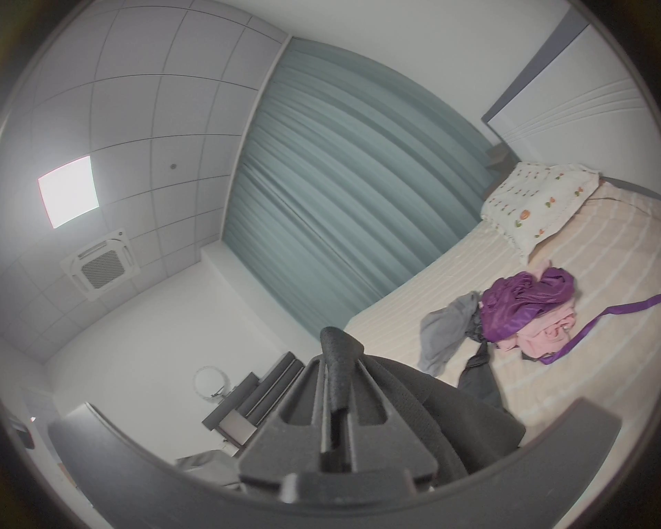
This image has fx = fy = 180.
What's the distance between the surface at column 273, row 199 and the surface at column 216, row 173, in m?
About 0.912 m apart.
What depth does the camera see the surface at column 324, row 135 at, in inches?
Approximately 57.5 in.
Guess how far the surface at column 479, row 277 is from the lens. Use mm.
The depth is 621 mm.
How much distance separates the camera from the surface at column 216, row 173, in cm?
Depth: 198.0 cm.
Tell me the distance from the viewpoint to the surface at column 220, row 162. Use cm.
The depth is 189.5 cm.
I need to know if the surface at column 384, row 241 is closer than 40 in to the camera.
no
